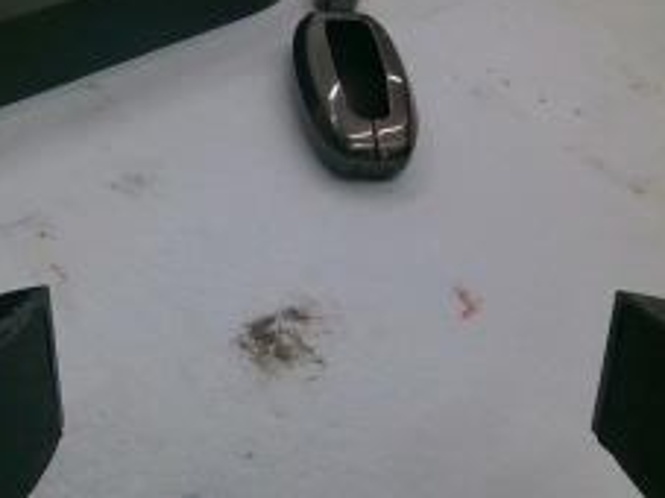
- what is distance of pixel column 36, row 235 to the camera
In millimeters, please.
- about 179 mm
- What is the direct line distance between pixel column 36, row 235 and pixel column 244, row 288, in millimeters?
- about 64 mm
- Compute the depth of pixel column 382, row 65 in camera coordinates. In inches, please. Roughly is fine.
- about 9 in
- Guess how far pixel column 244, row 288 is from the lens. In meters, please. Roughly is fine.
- about 0.18 m
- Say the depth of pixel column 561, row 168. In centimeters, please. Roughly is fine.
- about 24 cm
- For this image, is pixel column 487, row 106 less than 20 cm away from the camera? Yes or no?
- no
